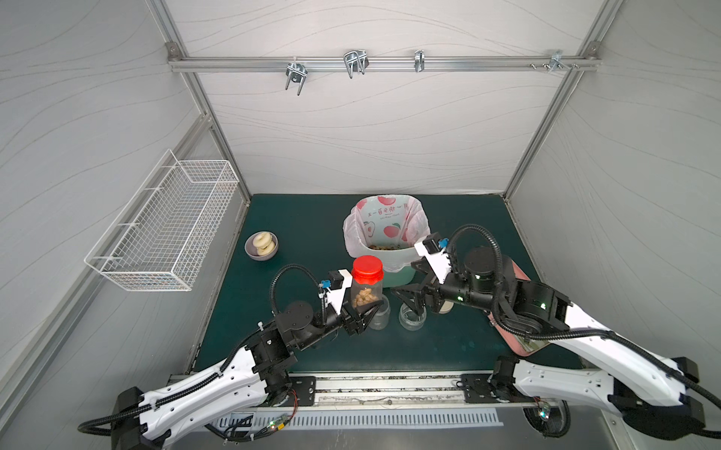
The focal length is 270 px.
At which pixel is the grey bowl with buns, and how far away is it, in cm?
(261, 246), 98.5 cm
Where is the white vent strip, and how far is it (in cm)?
(449, 418), 71.4 cm
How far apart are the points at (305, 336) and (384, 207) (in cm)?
48.1
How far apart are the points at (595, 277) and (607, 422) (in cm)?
37.3
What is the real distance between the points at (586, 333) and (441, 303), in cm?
23.2
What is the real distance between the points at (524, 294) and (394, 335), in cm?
51.4
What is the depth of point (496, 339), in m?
0.849
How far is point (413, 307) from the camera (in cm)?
54.1
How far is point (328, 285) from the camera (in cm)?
57.1
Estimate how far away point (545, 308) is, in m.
0.436
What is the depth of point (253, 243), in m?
0.991
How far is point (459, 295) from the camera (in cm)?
51.4
